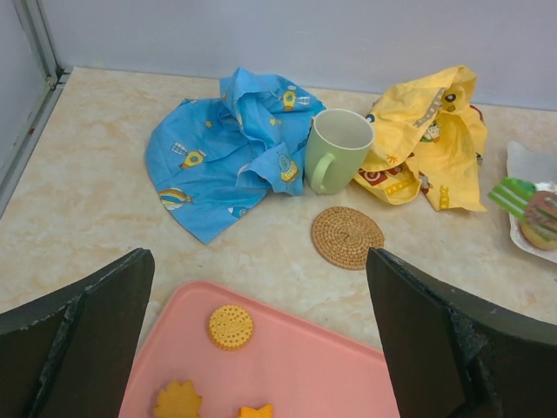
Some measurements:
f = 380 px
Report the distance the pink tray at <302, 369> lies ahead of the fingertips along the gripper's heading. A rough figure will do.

4 centimetres.

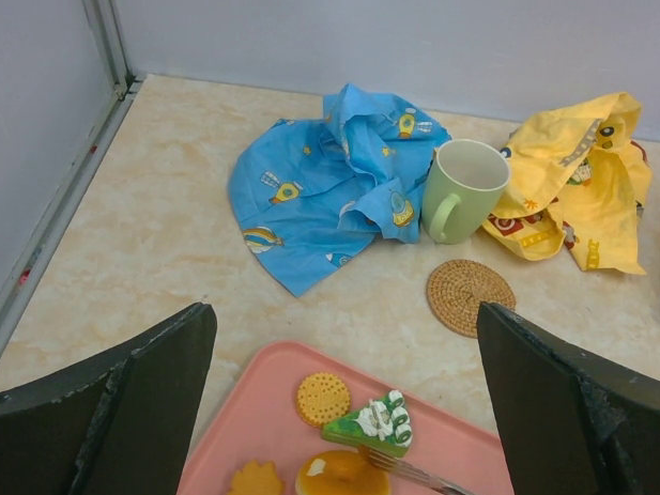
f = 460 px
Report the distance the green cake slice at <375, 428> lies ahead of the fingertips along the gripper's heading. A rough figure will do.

5 centimetres.

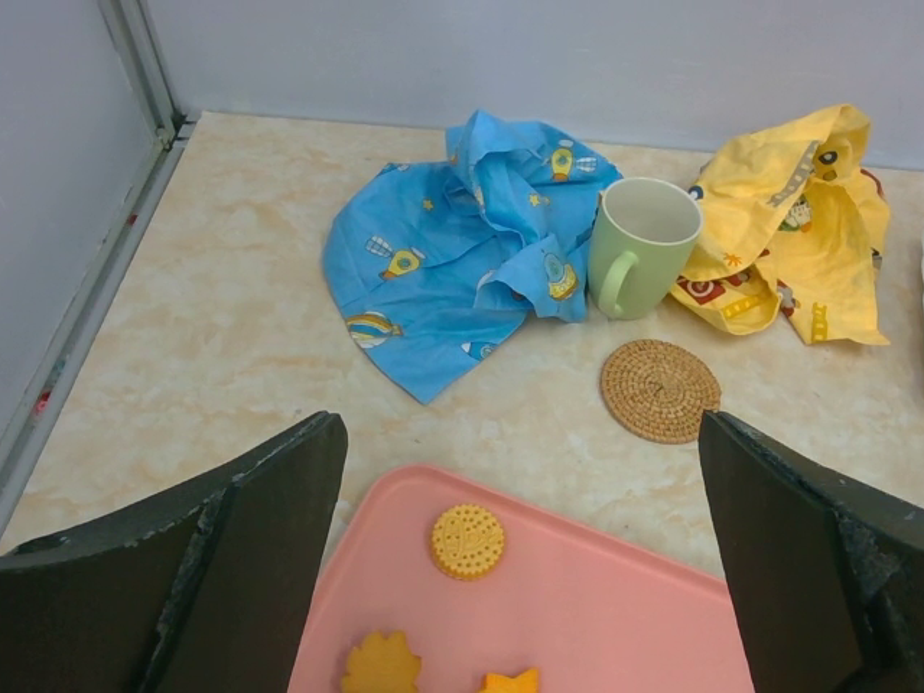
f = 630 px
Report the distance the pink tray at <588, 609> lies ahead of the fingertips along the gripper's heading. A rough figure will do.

4 centimetres.

